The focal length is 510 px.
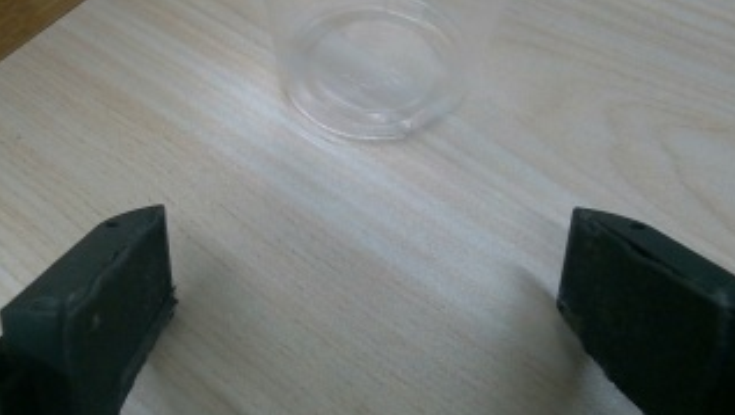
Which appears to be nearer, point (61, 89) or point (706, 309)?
point (706, 309)

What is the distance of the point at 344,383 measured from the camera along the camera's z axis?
9.5cm

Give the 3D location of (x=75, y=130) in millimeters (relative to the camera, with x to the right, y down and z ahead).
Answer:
(-72, -19, 118)

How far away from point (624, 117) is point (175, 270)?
4.52 inches

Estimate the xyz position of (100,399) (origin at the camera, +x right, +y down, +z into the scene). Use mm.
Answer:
(-34, 25, 62)

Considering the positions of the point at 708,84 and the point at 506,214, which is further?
the point at 708,84

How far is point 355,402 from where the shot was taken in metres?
0.094

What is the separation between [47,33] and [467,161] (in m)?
0.120

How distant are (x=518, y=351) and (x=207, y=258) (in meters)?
0.065

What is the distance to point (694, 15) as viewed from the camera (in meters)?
0.153

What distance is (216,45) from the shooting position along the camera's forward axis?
0.442 ft

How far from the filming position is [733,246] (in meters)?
0.117

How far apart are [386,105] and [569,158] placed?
0.150 feet

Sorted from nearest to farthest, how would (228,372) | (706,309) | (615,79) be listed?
(706,309) → (228,372) → (615,79)

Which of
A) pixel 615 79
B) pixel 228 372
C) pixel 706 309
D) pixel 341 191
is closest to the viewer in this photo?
pixel 706 309

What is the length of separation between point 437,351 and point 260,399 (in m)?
0.035

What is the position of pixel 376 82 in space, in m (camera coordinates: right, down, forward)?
(0.002, -0.029, 0.115)

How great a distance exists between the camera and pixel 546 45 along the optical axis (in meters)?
0.143

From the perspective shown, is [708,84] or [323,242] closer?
[323,242]

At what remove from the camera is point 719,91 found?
0.139 meters

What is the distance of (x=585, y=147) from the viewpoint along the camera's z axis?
0.127m

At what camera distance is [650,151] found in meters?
0.128

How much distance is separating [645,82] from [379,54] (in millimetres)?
76
